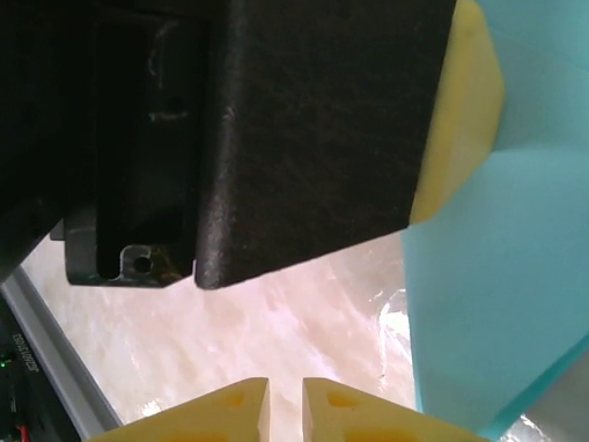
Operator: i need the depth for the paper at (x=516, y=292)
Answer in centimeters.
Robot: 10.2
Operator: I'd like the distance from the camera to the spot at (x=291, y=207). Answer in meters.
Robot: 0.065
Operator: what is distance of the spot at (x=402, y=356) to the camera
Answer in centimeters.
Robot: 12.2
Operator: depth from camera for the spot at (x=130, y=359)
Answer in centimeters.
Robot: 22.4
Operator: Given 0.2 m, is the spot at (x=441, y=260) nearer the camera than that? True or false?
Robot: True.
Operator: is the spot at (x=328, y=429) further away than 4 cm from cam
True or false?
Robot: True.
